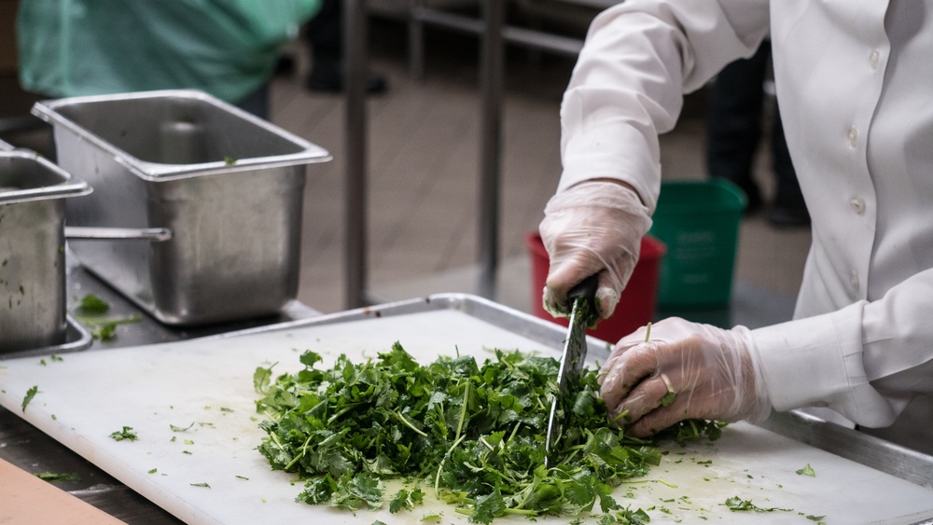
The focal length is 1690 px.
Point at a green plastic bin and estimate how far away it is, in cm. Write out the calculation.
Position in the image: (698, 241)
Edges: (691, 306), (703, 181)
Span in the image = √((703 − 691)² + (306 − 181)²) = 126 px
Real span ≈ 18.2 cm
Depth = focal length × real span / span in the image = 1690 × 18.2 / 126 = 244.1 cm
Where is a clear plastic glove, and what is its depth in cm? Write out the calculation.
Position in the image: (684, 377)
Edges: (602, 382), (760, 371)
Span in the image = √((760 − 602)² + (382 − 371)²) = 158 px
Real span ≈ 13.0 cm
Depth = focal length × real span / span in the image = 1690 × 13.0 / 158 = 139.1 cm
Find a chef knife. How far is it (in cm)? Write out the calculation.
Position in the image: (570, 361)
Edges: (548, 465), (591, 275)
Span in the image = √((591 − 548)² + (465 − 275)²) = 195 px
Real span ≈ 16.2 cm
Depth = focal length × real span / span in the image = 1690 × 16.2 / 195 = 140.4 cm
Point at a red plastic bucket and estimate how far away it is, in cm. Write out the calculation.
Position in the image: (630, 297)
Edges: (533, 281), (656, 296)
Span in the image = √((656 − 533)² + (296 − 281)²) = 124 px
Real span ≈ 16.4 cm
Depth = focal length × real span / span in the image = 1690 × 16.4 / 124 = 223.5 cm
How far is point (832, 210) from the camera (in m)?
1.515
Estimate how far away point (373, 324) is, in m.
1.605
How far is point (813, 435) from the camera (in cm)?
141.7
